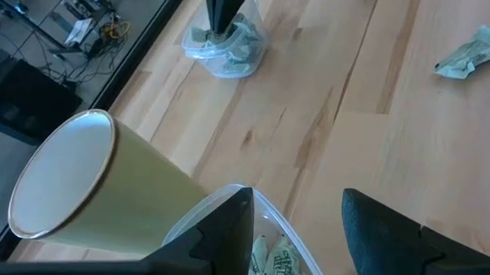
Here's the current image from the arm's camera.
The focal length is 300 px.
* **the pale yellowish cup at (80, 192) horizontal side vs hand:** left
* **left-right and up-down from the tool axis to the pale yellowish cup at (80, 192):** left by 13.3 cm / down by 3.4 cm
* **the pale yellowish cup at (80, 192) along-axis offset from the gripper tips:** 6.9 cm
